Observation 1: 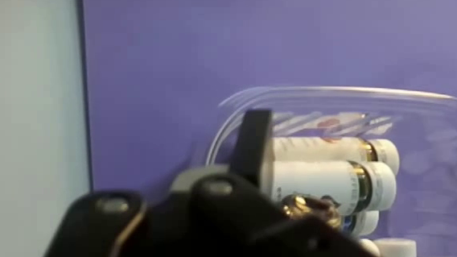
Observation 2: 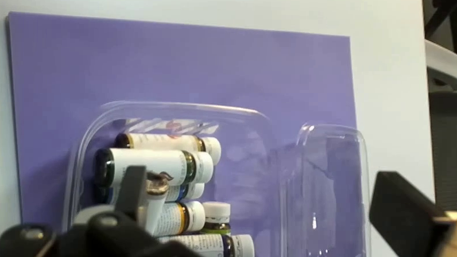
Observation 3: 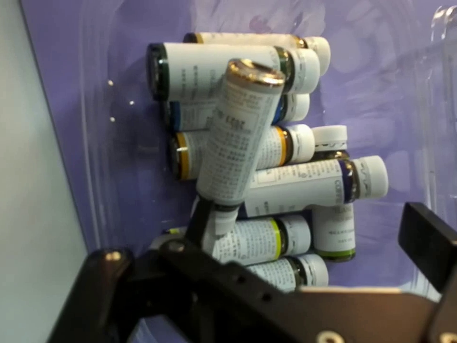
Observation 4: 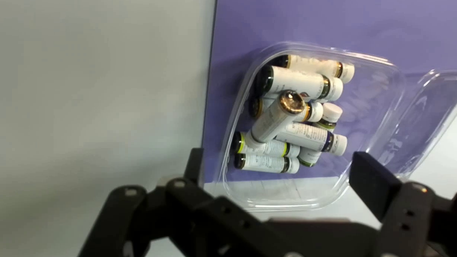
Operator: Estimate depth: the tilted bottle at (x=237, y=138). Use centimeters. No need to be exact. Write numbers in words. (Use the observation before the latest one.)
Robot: fourteen centimetres
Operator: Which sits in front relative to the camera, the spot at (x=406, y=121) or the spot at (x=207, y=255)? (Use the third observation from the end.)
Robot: the spot at (x=207, y=255)
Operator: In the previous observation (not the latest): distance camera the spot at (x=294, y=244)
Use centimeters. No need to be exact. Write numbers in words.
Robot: eighteen centimetres
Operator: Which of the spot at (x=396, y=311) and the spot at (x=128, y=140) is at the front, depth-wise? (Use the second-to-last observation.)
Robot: the spot at (x=396, y=311)
